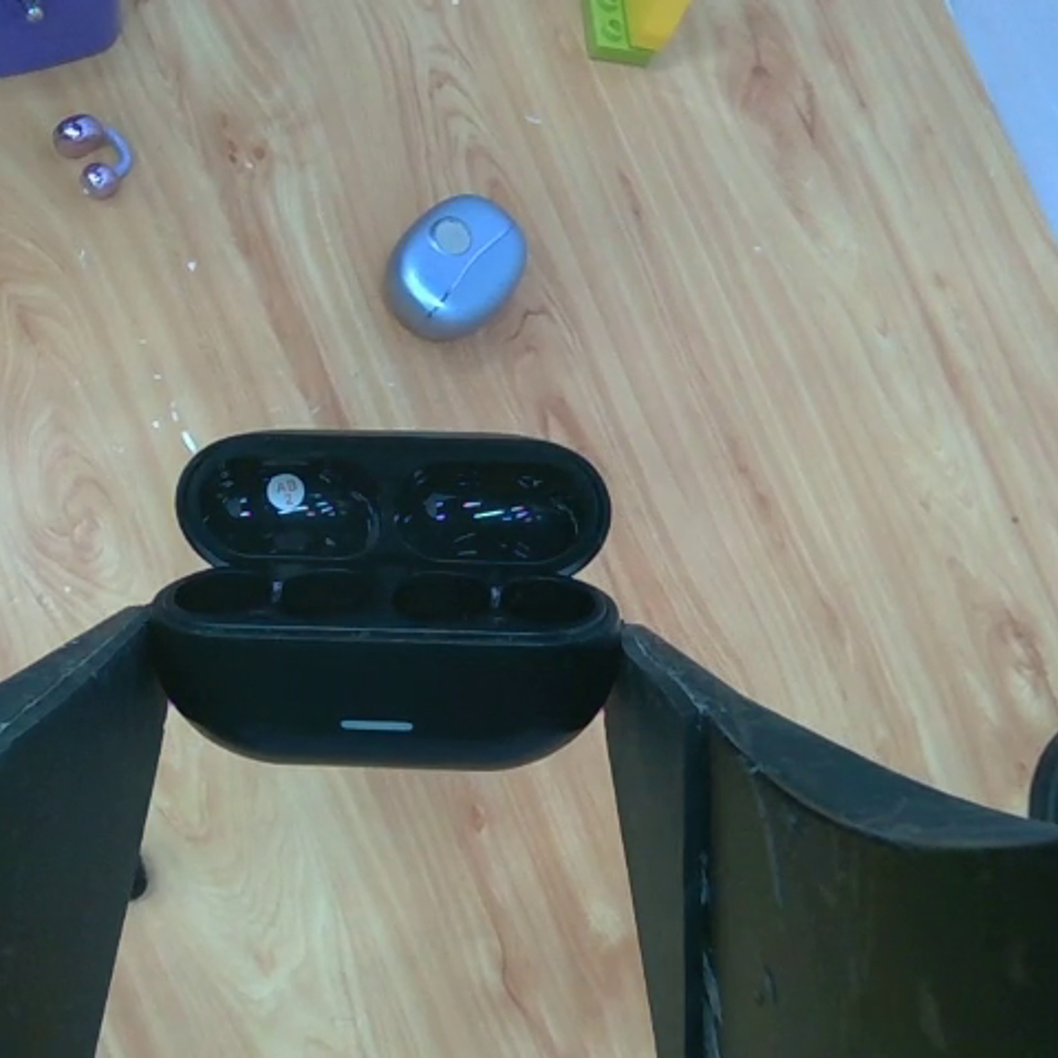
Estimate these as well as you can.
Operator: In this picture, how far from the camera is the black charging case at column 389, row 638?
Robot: 4.9in
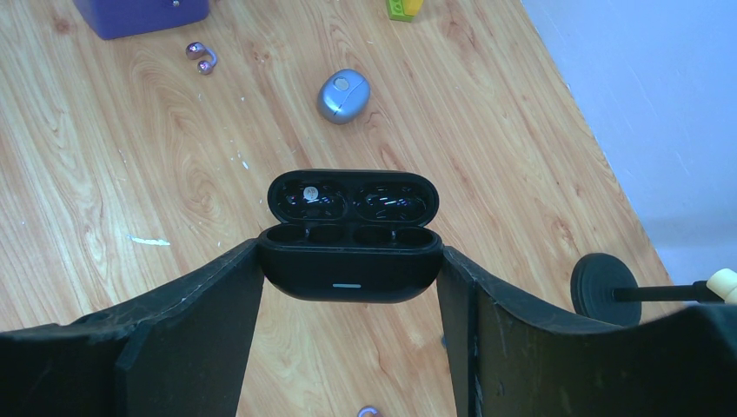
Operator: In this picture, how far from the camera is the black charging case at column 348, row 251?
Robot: 4.8in
